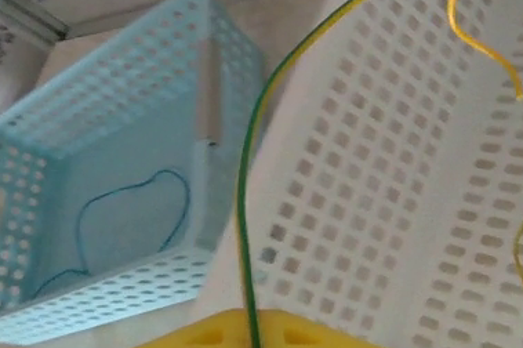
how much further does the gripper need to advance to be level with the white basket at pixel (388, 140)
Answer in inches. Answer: 6.6in
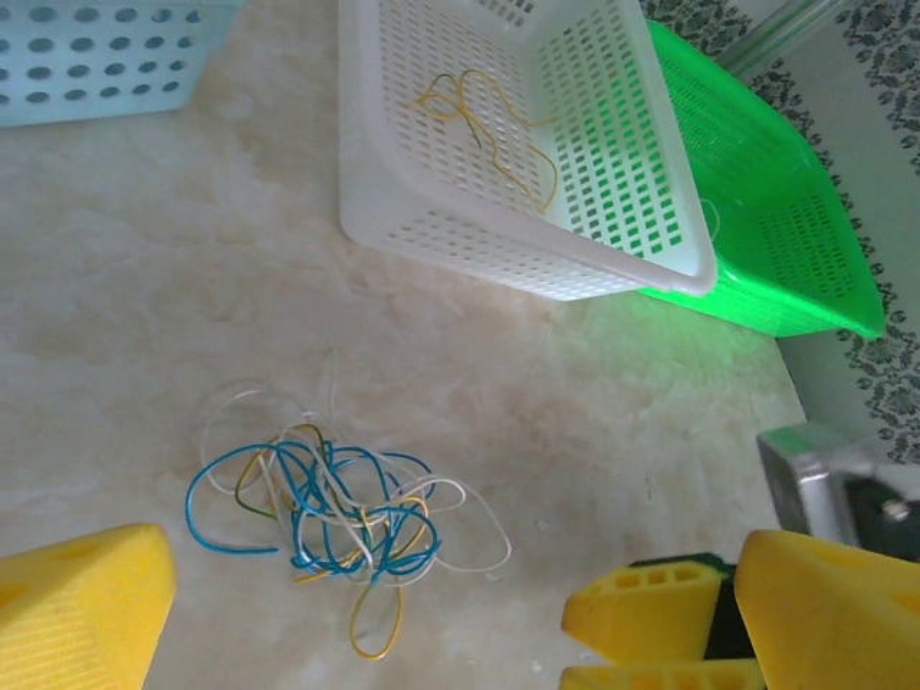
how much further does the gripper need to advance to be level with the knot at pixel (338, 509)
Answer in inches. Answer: 5.3in
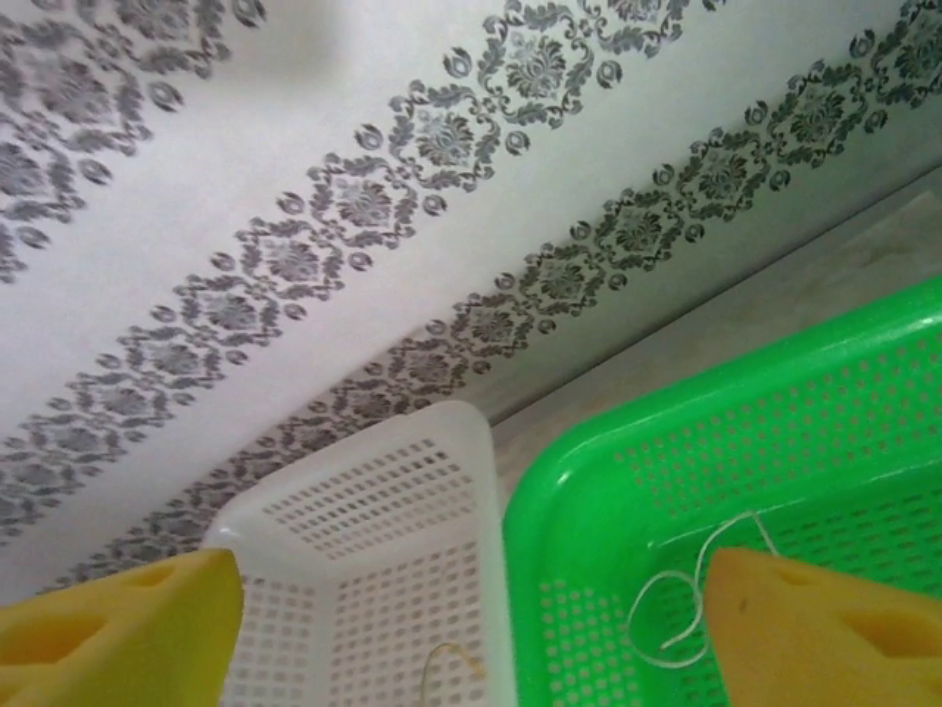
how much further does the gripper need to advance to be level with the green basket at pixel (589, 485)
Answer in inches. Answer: 6.8in
